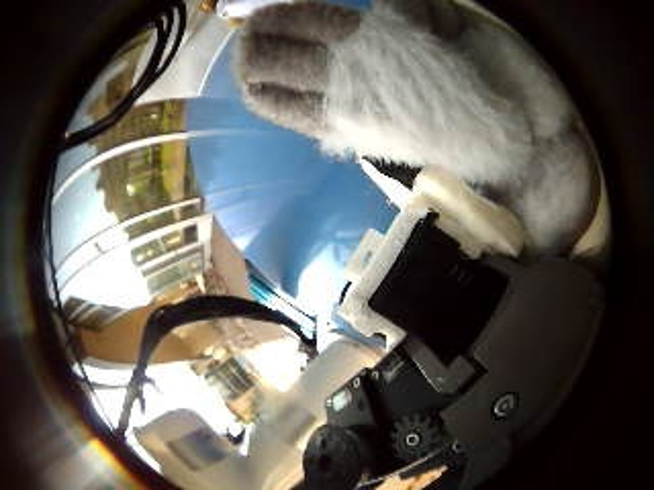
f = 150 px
the spot at pixel column 207, row 133 range from camera = 19.3 centimeters
the spot at pixel column 252, row 282 farther than the spot at pixel column 281, row 162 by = 23.2 centimeters
the spot at pixel column 238, row 278 vs the spot at pixel column 283, row 197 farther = the spot at pixel column 238, row 278
the spot at pixel column 225, row 248 depth value = 230.9 centimeters
the spot at pixel column 191, row 197 distance to camera = 178.6 centimeters
distance the spot at pixel column 281, row 162 to the spot at pixel column 252, row 282 = 32.0 centimeters
the spot at pixel column 238, row 278 to the spot at pixel column 283, row 197 straight line = 278.3 centimeters
